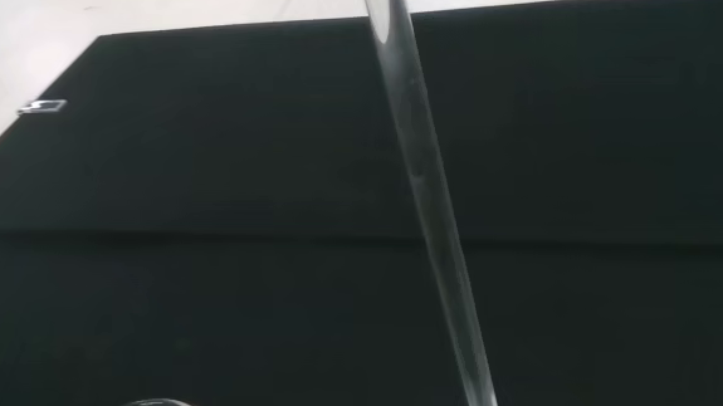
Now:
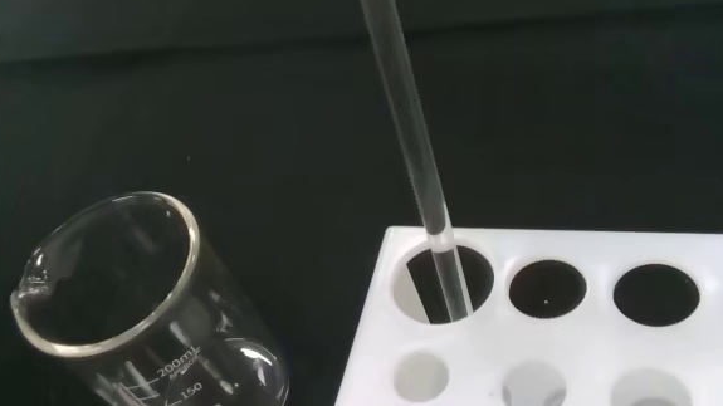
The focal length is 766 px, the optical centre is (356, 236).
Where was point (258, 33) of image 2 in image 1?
[251, 223]
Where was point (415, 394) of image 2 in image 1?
out of view
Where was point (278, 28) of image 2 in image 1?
[270, 220]
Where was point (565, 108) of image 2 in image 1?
[528, 324]
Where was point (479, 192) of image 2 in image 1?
[453, 398]
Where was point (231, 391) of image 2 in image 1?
out of view
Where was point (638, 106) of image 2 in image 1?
[591, 328]
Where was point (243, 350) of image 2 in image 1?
out of view
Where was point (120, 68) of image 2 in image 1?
[117, 244]
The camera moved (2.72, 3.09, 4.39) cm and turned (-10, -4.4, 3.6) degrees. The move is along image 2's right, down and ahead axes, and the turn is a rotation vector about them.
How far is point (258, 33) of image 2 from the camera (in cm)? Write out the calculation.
In image 1: (251, 223)
Lens distortion: small
Without the rotation = (251, 223) rotated by (10, 4.4, -3.6) degrees = (304, 93)
Parallax in y = 93 - 33 = 60 px
Pixels from centre = 93 - 236 = -143 px
Depth = (focal length * move down - pixels from centre * move ahead) / parallax = (766 * 3.09 - (-143) * 4.39) / 60 = (2366.94 - (-627.77)) / 60 = 2994.71 / 60 = 49.9 cm
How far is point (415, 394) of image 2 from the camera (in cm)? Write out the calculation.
In image 1: out of view, so can't triangulate
Depth ≈ 21.5 cm
